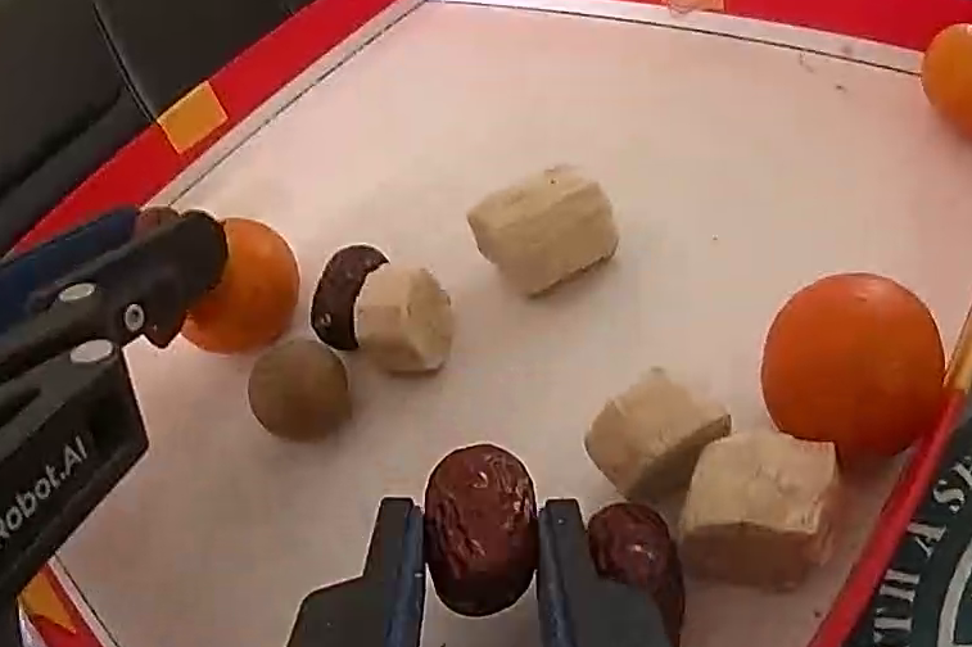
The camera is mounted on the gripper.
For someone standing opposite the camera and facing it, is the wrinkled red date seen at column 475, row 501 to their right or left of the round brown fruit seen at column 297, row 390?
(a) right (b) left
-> (b) left
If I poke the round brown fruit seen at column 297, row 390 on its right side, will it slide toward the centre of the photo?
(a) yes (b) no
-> (b) no
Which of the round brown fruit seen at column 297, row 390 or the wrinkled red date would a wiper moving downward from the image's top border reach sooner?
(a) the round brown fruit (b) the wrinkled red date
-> (a) the round brown fruit
